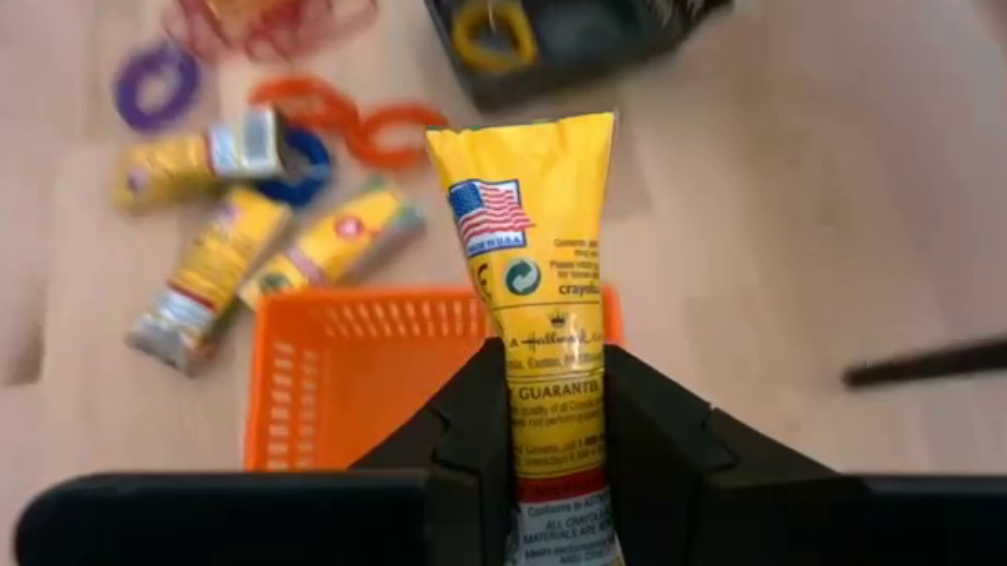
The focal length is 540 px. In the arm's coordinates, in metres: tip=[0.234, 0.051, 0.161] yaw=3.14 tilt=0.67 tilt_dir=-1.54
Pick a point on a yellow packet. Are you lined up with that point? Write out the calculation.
Yellow packet: pixel (533, 251)
Spot straight below the gripper: (548, 359)
Error right in the picture ≈ -0.003 m
Error up in the picture ≈ 0.015 m
Picture right, in the arm's axes = (cos(yaw), sin(yaw)) = (cos(3.14), sin(3.14)) = (-1.000, 0.002)
Picture up, in the arm's axes = (-sin(yaw), cos(yaw)) = (-0.002, -1.000)
Move = error right · picture right + error up · picture up = -0.003 · (-1.000, 0.002) + 0.015 · (-0.002, -1.000) = (0.003, -0.015) m
Target = tip + move = (0.234, 0.051) + (0.003, -0.015) = (0.237, 0.036) m
Distance to move = √(0.003² + (-0.015)²) = 0.015 m
Lined up (within 0.02 m)? 0.015 < 0.02, so yes
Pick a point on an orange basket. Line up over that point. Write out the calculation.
Orange basket: pixel (359, 381)
Spot straight below the gripper: (548, 359)
Error right in the picture ≈ -0.083 m
Error up in the picture ≈ 0.014 m, after correcting for the viewing angle (in raw pixels, the point is below the landing spot)
Picture right, in the arm's axes = (cos(yaw), sin(yaw)) = (cos(3.14), sin(3.14)) = (-1.000, 0.002)
Picture up, in the arm's axes = (-sin(yaw), cos(yaw)) = (-0.002, -1.000)
Move = error right · picture right + error up · picture up = -0.083 · (-1.000, 0.002) + 0.014 · (-0.002, -1.000) = (0.083, -0.014) m
Target = tip + move = (0.234, 0.051) + (0.083, -0.014) = (0.317, 0.037) m
Distance to move = √(0.083² + (-0.014)²) = 0.084 m
Lined up already (within 0.02 m)? 0.084 ≥ 0.02, so no
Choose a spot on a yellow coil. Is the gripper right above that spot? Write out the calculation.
Yellow coil: pixel (496, 27)
Spot straight below the gripper: (548, 359)
Error right in the picture ≈ -0.014 m
Error up in the picture ≈ 0.226 m
Picture right, in the arm's axes = (cos(yaw), sin(yaw)) = (cos(3.14), sin(3.14)) = (-1.000, 0.002)
Picture up, in the arm's axes = (-sin(yaw), cos(yaw)) = (-0.002, -1.000)
Move = error right · picture right + error up · picture up = -0.014 · (-1.000, 0.002) + 0.226 · (-0.002, -1.000) = (0.014, -0.226) m
Target = tip + move = (0.234, 0.051) + (0.014, -0.226) = (0.248, -0.175) m
Distance to move = √(0.014² + (-0.226)²) = 0.226 m
Lined up (within 0.02 m)? 0.226 ≥ 0.02, so no
